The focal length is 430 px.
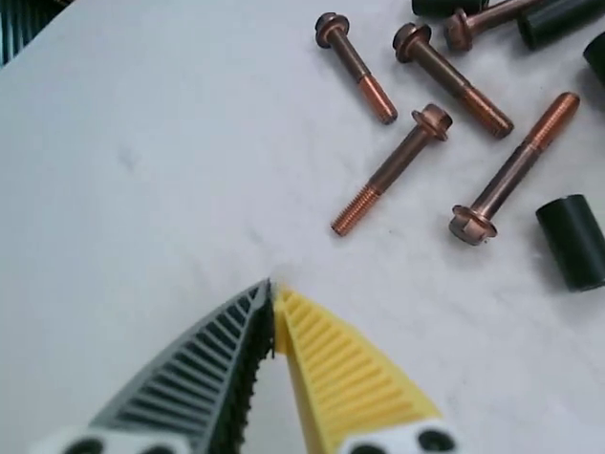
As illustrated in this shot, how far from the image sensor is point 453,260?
0.183 m

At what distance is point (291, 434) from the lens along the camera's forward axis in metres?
0.194

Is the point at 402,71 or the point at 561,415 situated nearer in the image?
the point at 561,415

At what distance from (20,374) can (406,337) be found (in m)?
0.239

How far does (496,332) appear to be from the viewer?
0.172 metres

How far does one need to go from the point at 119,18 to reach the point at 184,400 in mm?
299

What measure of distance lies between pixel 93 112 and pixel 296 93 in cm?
15.1

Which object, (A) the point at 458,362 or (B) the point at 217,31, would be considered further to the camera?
(B) the point at 217,31

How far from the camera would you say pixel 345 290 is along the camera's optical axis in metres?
0.198

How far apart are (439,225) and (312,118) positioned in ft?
0.282

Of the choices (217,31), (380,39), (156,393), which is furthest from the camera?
(217,31)

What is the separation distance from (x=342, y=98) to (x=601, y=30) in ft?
0.371

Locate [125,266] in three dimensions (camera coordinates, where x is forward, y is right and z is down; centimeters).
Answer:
(25.3, -10.4, 2.3)

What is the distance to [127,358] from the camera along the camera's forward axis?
0.238 meters

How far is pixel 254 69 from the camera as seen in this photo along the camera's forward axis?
0.248 meters

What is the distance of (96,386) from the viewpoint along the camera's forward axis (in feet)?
0.797

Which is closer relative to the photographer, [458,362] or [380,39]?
[458,362]

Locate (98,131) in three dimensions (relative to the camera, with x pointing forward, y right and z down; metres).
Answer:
(0.286, -0.135, -0.064)

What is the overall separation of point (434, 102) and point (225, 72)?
12.5cm

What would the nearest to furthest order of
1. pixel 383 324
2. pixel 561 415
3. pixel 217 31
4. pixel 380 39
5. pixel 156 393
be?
pixel 156 393 → pixel 561 415 → pixel 383 324 → pixel 380 39 → pixel 217 31

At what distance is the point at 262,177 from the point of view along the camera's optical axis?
0.754 ft

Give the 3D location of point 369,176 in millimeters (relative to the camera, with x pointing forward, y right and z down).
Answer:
(206, 32, -24)

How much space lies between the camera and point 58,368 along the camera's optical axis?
0.256 meters
